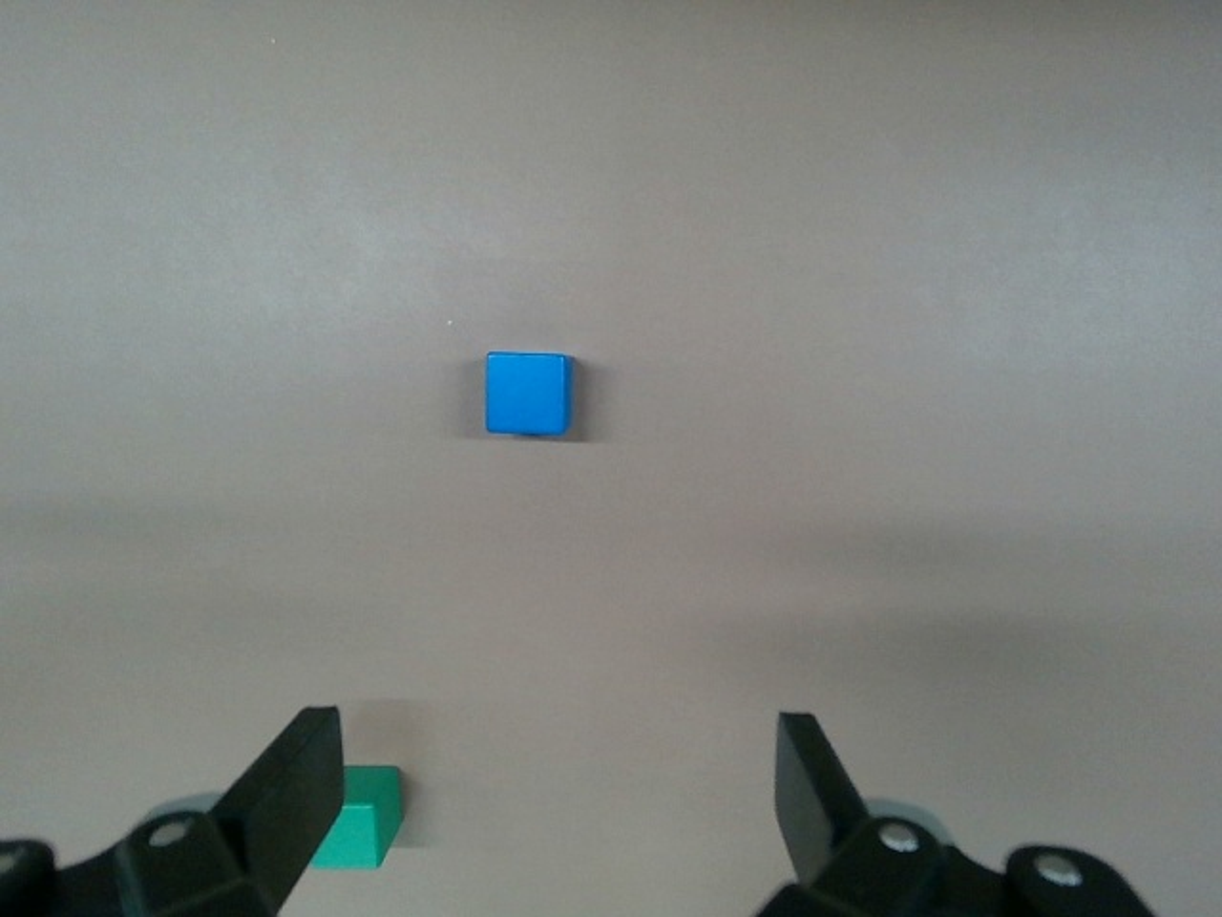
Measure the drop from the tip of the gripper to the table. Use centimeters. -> 35.1 centimetres.
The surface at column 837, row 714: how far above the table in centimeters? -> 0.0 centimetres.
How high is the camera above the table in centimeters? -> 50.5 centimetres.
